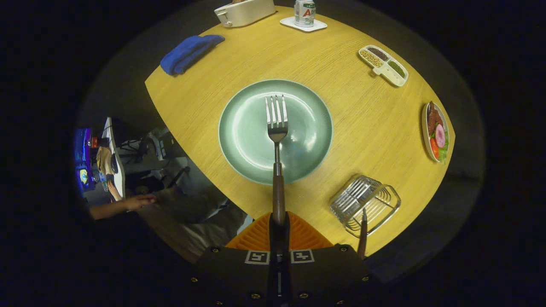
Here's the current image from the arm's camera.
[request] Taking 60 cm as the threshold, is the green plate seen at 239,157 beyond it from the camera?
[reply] nope
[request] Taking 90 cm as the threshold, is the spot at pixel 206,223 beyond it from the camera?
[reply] nope
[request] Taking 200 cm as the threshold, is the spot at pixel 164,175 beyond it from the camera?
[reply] nope
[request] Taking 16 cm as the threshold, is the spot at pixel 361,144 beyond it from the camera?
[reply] yep
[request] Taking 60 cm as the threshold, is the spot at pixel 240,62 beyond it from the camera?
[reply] nope
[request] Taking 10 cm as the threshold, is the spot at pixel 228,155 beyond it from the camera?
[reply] yep
